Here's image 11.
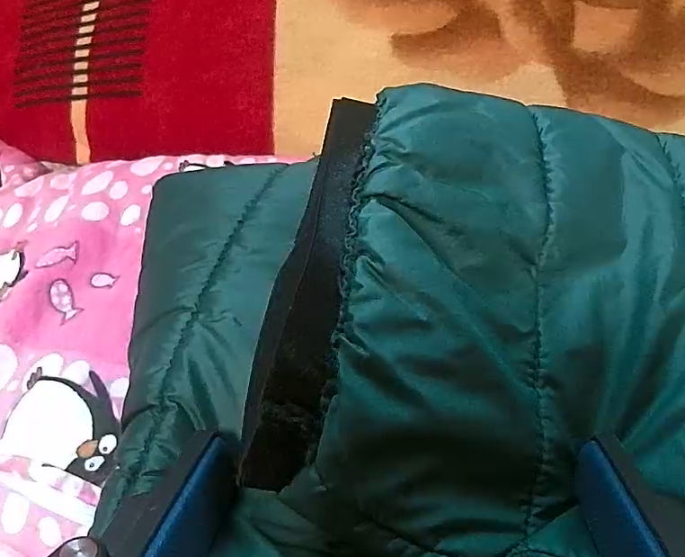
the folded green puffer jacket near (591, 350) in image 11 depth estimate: 10.3 cm.
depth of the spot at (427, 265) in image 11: 10.7 cm.
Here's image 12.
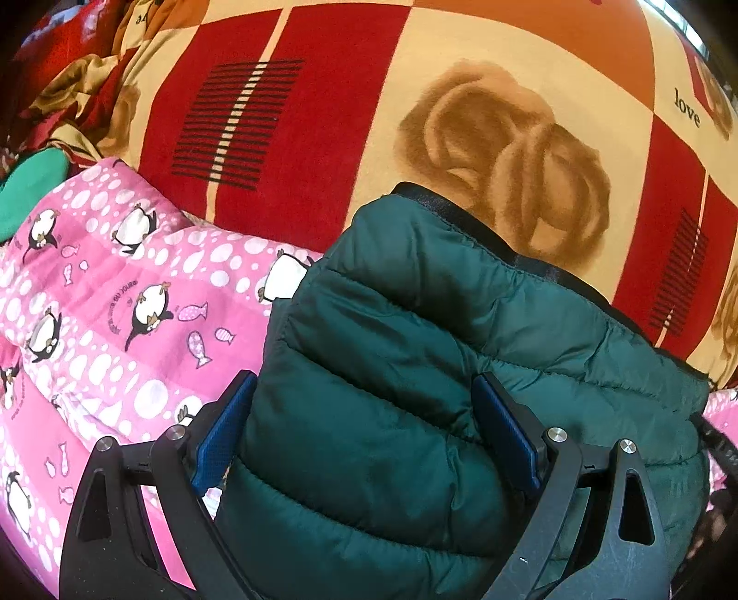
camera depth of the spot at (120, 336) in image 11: 19.5 cm.
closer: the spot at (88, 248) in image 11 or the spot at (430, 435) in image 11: The spot at (430, 435) in image 11.
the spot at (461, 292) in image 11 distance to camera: 10.5 cm.
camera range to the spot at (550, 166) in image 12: 17.6 cm.
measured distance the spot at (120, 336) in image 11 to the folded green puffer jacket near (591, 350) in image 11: 16.2 cm.
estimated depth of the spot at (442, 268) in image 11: 10.7 cm.
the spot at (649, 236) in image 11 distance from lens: 11.6 cm.
